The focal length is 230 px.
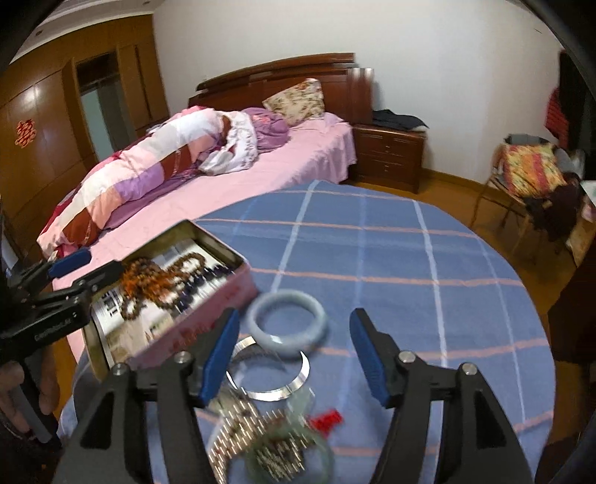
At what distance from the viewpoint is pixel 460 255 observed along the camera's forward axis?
236mm

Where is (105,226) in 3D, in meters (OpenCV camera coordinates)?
(-0.776, -0.118, 0.719)

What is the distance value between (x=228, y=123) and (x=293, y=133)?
1.696 feet

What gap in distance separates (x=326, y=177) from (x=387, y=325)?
1.068 meters

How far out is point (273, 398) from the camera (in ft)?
0.525

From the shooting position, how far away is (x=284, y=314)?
226 mm

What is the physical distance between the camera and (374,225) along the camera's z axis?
0.995 ft

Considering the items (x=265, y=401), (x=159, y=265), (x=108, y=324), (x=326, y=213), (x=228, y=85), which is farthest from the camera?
(x=228, y=85)

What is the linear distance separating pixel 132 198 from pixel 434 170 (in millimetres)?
2159

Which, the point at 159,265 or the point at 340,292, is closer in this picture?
the point at 340,292

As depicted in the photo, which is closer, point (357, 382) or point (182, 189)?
point (357, 382)

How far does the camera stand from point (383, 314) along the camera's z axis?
0.681 ft

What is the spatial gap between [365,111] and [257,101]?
0.947 meters

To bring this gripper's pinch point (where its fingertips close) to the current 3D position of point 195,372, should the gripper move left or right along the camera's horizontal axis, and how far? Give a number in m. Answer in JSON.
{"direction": "left", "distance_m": 0.035}

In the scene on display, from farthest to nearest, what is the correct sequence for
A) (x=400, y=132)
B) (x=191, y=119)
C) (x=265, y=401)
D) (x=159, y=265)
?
1. (x=400, y=132)
2. (x=191, y=119)
3. (x=159, y=265)
4. (x=265, y=401)

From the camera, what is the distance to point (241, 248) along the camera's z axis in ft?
1.009

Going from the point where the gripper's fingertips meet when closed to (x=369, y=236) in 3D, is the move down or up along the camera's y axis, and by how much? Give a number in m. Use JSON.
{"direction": "up", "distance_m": 0.059}

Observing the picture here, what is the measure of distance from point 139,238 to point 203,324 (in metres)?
0.625

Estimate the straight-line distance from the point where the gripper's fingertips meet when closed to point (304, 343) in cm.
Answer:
6.1

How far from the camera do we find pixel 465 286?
20.4 cm

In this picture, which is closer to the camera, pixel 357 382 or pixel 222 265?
pixel 357 382

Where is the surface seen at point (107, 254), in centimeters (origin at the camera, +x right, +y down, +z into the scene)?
(-63.4, 0.0, 60.7)

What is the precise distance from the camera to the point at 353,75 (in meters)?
1.271

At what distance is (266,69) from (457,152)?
1810 millimetres

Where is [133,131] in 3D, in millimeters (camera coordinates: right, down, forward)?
(-1954, -1530, 2026)

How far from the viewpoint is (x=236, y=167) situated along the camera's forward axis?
37.17 inches

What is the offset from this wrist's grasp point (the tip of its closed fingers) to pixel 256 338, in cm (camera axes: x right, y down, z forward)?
(-3.0, 3.5, 5.3)
